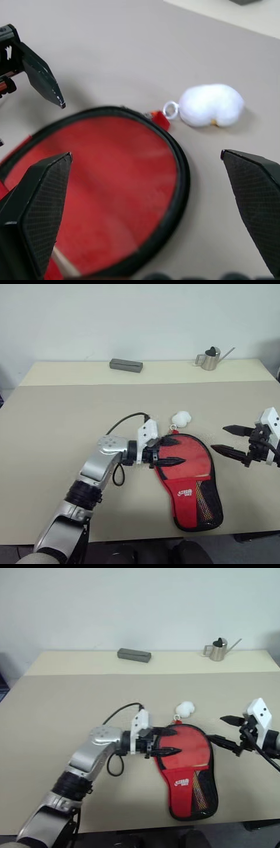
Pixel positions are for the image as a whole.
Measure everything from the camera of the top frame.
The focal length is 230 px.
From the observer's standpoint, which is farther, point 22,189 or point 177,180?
point 177,180

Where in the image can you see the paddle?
(108, 186)

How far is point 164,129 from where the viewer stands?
26.2 centimetres

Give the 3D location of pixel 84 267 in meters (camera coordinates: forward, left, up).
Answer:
(0.170, 0.042, -0.097)

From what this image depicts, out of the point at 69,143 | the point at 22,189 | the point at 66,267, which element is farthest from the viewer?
the point at 69,143

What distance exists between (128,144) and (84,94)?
12.3cm

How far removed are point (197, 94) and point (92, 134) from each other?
0.12 metres

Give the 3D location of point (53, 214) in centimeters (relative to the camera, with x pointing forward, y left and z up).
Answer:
(7.7, 3.0, -2.6)

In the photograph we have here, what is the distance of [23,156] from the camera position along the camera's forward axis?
0.23m

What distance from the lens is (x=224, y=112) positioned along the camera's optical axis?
0.817 feet

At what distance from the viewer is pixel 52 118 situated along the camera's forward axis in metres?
0.29

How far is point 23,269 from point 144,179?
0.513 feet

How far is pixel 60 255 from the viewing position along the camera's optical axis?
0.18 metres

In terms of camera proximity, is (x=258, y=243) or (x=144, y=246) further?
(x=144, y=246)

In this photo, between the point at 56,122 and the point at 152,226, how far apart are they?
0.16 metres

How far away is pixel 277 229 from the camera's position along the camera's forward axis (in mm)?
70

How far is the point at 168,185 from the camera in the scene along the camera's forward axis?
0.21 meters

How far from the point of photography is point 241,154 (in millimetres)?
95
